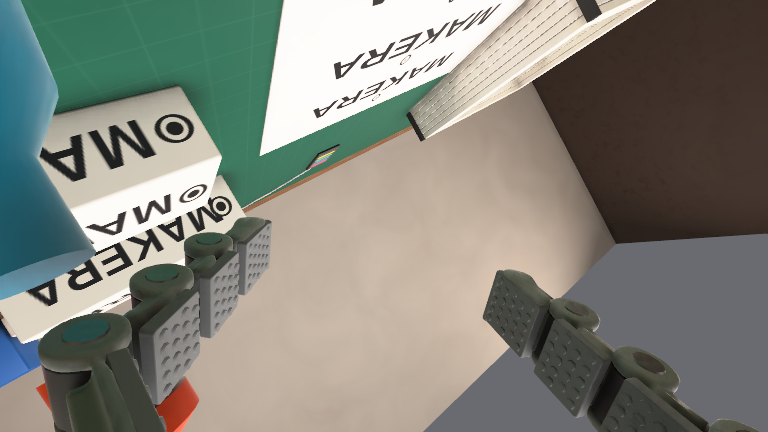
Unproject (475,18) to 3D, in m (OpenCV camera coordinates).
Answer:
(0.179, -0.386, 0.680)

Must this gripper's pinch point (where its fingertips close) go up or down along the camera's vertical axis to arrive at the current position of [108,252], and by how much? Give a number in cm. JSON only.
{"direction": "down", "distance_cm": 4.7}

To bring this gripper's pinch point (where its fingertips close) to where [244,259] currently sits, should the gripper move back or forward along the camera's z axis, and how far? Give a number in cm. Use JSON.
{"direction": "back", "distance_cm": 2.4}

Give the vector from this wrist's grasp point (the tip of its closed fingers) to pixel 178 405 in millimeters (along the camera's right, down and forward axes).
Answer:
(-65, 31, -51)

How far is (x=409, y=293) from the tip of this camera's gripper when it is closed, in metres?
1.92

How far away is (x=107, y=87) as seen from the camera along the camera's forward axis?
1.038 ft

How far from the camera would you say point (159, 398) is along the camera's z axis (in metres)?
0.08

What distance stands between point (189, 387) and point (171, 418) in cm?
1.2

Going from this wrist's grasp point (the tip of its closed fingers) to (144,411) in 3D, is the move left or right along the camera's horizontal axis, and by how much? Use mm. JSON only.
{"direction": "left", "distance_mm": 49}

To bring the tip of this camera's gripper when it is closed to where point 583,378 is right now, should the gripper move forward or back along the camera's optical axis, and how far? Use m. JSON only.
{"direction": "back", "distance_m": 0.049}

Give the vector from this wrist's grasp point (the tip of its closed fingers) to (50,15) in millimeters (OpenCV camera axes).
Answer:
(-224, -151, 77)

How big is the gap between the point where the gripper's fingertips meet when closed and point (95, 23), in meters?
0.28

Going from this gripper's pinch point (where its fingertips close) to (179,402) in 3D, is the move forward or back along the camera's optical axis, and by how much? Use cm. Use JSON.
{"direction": "back", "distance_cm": 5.0}

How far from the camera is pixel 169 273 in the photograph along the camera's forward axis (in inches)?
3.76

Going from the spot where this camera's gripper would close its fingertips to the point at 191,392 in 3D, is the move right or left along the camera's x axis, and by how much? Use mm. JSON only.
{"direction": "left", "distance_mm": 66}

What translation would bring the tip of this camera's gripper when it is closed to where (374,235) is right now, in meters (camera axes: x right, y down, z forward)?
(-0.062, 0.089, 1.837)

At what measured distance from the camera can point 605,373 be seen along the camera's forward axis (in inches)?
3.89

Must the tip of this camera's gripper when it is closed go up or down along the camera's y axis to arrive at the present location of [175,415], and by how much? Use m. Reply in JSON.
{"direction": "down", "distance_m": 0.033}
